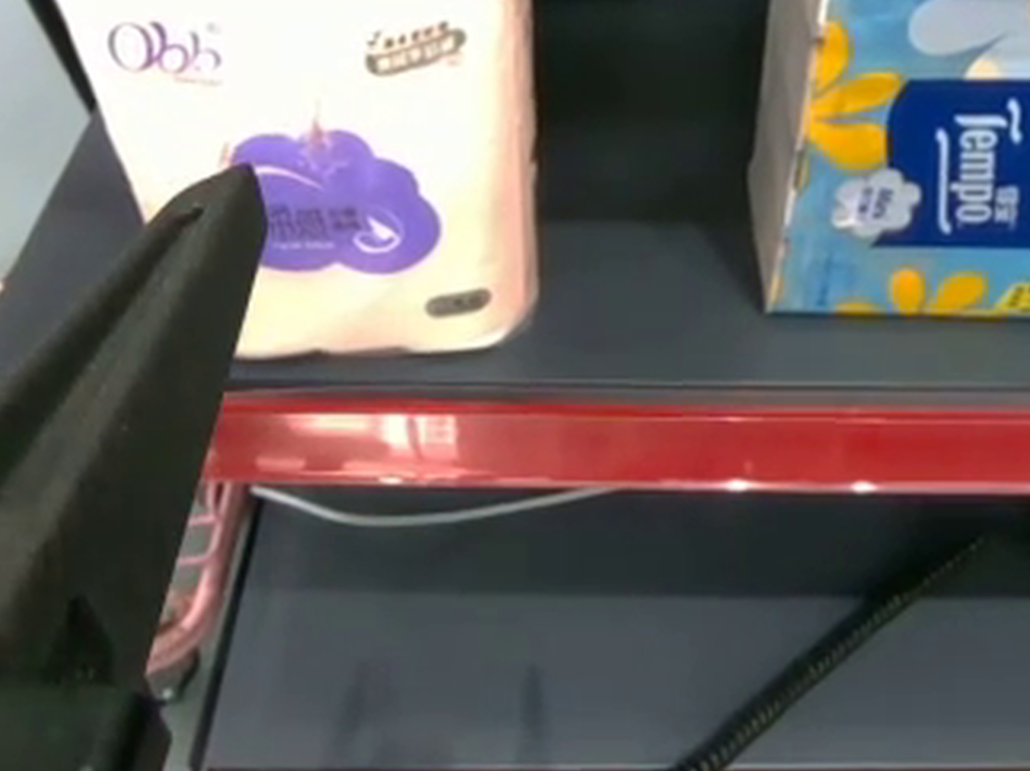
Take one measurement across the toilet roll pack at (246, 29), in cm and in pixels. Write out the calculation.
Real size ≈ 15.0 cm
Edges: (78, 45), (529, 3)
Size in the image = √((529 - 78)² + (45 - 3)²) = 453 px
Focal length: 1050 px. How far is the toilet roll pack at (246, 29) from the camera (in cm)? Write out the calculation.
Depth = focal length · real size / size in the image = 1050 · 15.0 / 453 = 34.8 cm
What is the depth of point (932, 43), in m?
0.343
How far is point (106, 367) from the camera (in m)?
0.093
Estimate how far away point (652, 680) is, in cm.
73.5
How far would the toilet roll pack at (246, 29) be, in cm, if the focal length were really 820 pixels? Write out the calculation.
Depth = focal length · real size / size in the image = 820 · 15.0 / 453 = 27.2 cm
